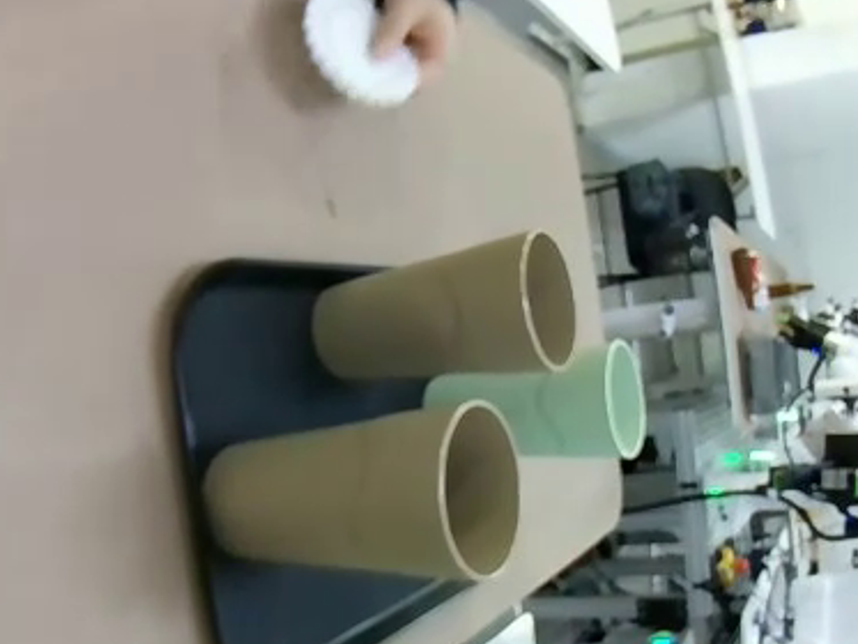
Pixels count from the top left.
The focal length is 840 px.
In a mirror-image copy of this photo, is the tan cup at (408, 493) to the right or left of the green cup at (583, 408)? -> Right.
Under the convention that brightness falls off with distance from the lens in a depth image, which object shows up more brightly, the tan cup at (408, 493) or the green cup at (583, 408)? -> The tan cup.
